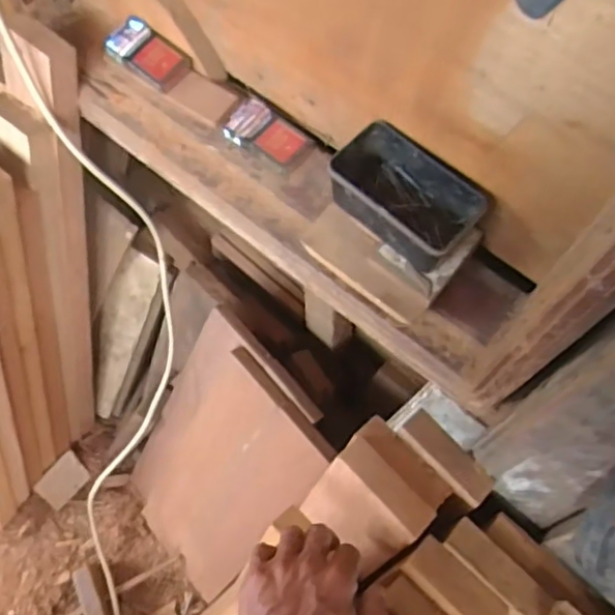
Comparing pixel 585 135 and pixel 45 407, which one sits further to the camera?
pixel 45 407

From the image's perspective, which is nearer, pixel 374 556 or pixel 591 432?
pixel 591 432

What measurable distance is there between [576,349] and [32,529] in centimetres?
115.5

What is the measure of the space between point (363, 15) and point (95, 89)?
1.238ft

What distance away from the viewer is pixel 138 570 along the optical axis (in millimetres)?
1244

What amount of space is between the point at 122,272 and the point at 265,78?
1.837ft

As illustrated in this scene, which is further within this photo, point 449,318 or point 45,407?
point 45,407

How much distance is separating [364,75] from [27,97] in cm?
43.5

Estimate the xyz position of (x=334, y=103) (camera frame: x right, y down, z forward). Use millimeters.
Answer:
(28, -211, 646)

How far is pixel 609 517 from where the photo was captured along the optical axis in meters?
0.51

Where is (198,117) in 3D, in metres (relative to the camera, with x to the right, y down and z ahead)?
(-0.127, -0.220, 0.726)

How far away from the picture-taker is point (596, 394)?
47.3cm

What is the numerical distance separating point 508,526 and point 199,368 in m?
0.54

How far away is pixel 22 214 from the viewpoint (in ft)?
2.65

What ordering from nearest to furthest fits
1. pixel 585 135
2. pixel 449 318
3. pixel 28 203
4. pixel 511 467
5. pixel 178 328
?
pixel 585 135
pixel 511 467
pixel 449 318
pixel 28 203
pixel 178 328

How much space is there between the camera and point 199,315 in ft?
3.41

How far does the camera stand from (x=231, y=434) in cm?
95.6

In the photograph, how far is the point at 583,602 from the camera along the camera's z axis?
58.5 cm

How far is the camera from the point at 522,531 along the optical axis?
1.988 feet

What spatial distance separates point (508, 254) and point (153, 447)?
0.81 m

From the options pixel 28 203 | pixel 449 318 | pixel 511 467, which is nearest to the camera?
pixel 511 467

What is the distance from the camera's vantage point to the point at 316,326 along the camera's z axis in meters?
0.92

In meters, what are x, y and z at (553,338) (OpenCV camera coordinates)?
(0.170, 0.021, 0.435)
